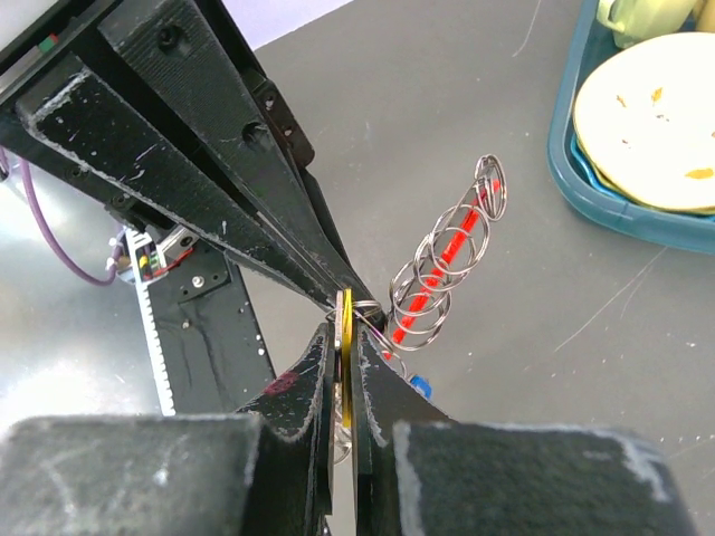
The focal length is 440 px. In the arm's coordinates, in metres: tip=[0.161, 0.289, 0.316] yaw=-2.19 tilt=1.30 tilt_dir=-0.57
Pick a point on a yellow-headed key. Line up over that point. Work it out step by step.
Yellow-headed key: at (348, 318)
Where the gripper would land: (408, 419)
Gap right in the picture ≈ 0.005 m (measured parallel to the ground, though from here the point appears left of the landing spot)
Gap up in the picture ≈ -0.002 m
Picture right, in the arm's axes = (cos(yaw), sin(yaw)) = (cos(-2.19), sin(-2.19)) = (-0.580, -0.814)
Picture up, in the arm's axes = (-sin(yaw), cos(yaw)) = (0.814, -0.580)
Move = gap right × picture right + gap up × picture up = 0.005 × (-0.580, -0.814) + (-0.002) × (0.814, -0.580) = (-0.005, -0.003) m
New position = tip + move = (0.161, 0.289) + (-0.005, -0.003) = (0.156, 0.286) m
Distance to move = √((-0.005)² + (-0.003)²) = 0.006 m
Lined up already (within 0.02 m)? 0.006 < 0.02, so yes
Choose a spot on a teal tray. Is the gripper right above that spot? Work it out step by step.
Teal tray: at (565, 169)
Where the gripper would land: (408, 419)
Gap right in the picture ≈ 0.161 m
Gap up in the picture ≈ 0.205 m
Picture right, in the arm's axes = (cos(yaw), sin(yaw)) = (cos(-2.19), sin(-2.19)) = (-0.580, -0.814)
Picture up, in the arm's axes = (-sin(yaw), cos(yaw)) = (0.814, -0.580)
Move = gap right × picture right + gap up × picture up = 0.161 × (-0.580, -0.814) + 0.205 × (0.814, -0.580) = (0.073, -0.250) m
New position = tip + move = (0.161, 0.289) + (0.073, -0.250) = (0.234, 0.039) m
Distance to move = √(0.073² + (-0.250)²) = 0.260 m
Lined up (within 0.02 m)? 0.260 ≥ 0.02, so no
